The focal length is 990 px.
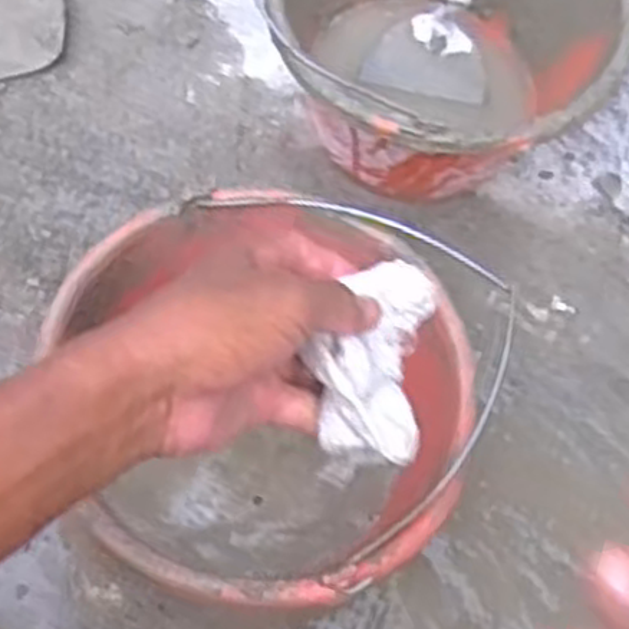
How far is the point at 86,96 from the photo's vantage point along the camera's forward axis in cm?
81.5

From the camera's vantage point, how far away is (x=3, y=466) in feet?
1.093

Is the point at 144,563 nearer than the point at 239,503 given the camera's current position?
Yes

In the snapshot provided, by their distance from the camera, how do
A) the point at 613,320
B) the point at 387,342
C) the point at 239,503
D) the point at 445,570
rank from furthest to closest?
the point at 613,320 > the point at 445,570 > the point at 239,503 > the point at 387,342

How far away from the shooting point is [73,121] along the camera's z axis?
802mm

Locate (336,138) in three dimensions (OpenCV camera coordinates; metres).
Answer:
(0.017, -0.144, 0.814)

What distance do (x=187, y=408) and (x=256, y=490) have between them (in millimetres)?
216

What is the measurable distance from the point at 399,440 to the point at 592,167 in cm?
47.4

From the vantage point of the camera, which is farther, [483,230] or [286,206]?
[483,230]

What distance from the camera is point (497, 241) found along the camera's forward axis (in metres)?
0.807

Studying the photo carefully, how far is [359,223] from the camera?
23.67 inches

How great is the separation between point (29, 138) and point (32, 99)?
40 millimetres

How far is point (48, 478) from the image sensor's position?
0.346 metres

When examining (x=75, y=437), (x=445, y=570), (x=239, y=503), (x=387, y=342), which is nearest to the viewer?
(x=75, y=437)

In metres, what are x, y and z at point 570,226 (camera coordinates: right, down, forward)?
(0.205, -0.071, 0.820)

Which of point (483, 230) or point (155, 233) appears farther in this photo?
point (483, 230)

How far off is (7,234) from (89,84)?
0.529 feet

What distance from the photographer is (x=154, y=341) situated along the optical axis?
1.176 ft

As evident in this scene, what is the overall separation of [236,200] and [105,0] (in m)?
0.371

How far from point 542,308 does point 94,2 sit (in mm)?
470

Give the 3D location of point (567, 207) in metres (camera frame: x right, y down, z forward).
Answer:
(0.204, -0.087, 0.827)

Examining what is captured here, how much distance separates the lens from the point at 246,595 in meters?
0.489

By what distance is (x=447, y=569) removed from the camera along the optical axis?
67.4 centimetres
